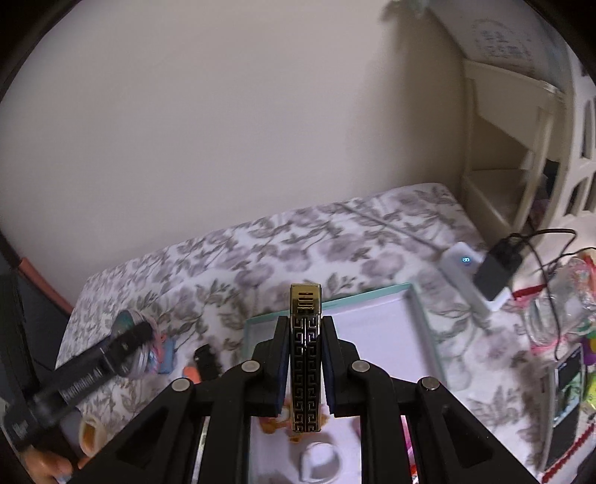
Depth estimate for the spot at pixel <463, 298>, please. Give it in m. -> 0.259 meters
Find the distance between the spot at pixel <284, 456> and the camera. Give it in m. -> 0.197 meters
Is the spot at pixel <154, 354> out past 0.09 meters from the camera? Write 1 for yes and 0 for no. -> 1
Which of the spot at pixel <204, 183> or the spot at pixel <241, 221> is the shorter distance from the camera? -> the spot at pixel <204, 183>
How far away from the viewer does the spot at pixel <478, 160> sit in m? -> 0.364 meters
What's the depth to the spot at pixel <423, 156> in m? -> 0.401 meters
